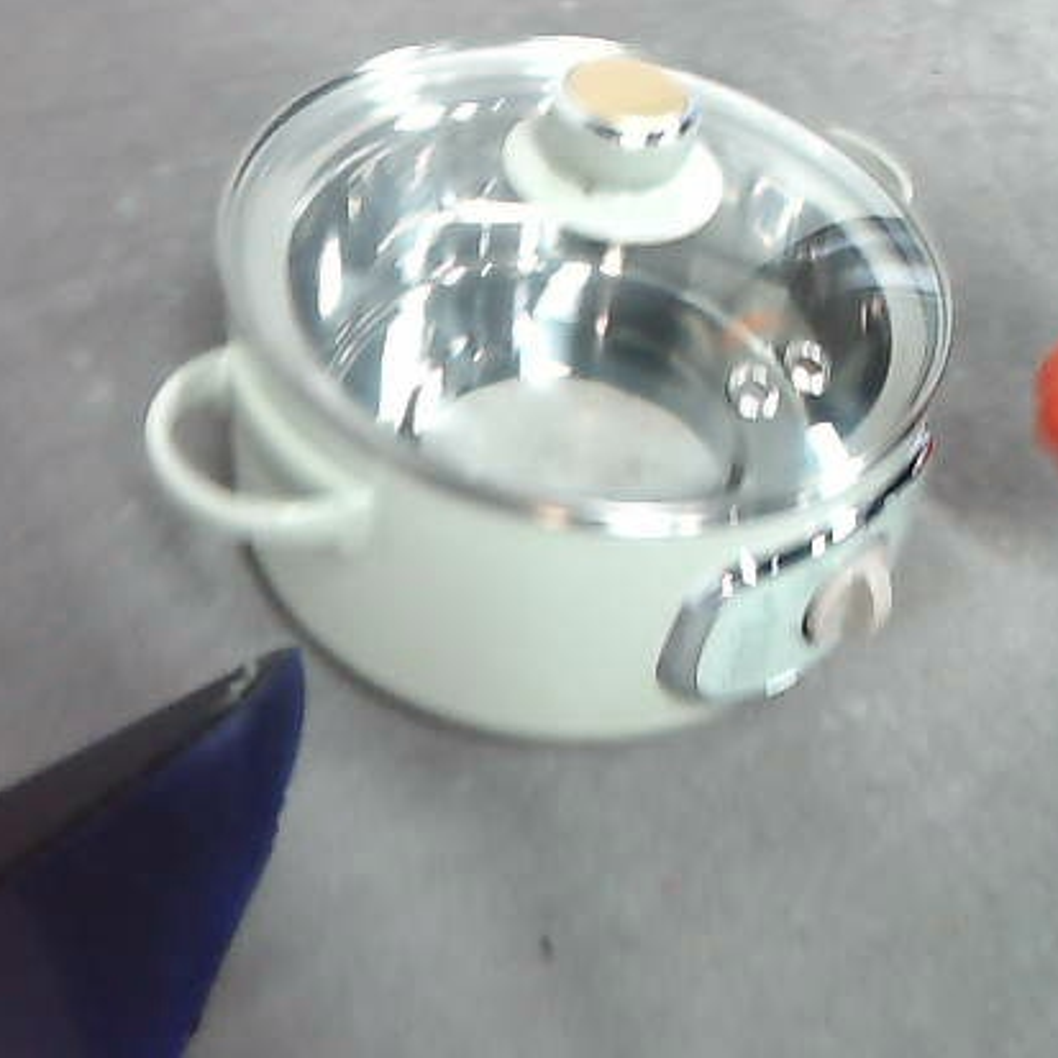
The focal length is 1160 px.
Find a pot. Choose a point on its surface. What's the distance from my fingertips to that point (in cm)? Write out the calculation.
Where the fingertips would meet: at (699, 679), depth ≈ 13.3 cm
Pot: at (505, 572), depth ≈ 32.2 cm
Forward = object depth - fingertip depth = 32.2 - 13.3 = 18.9 cm
Right of the fingertips ≈ -5.4 cm
Down from the fingertips ≈ 0.9 cm
Distance = sqrt(forward^2 + right^2 + down^2) = sqrt(18.9^2 + (-5.4)^2 + 0.9^2) = 19.7 cm
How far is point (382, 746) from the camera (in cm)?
40.5
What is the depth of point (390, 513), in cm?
32.3
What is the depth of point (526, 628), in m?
0.338
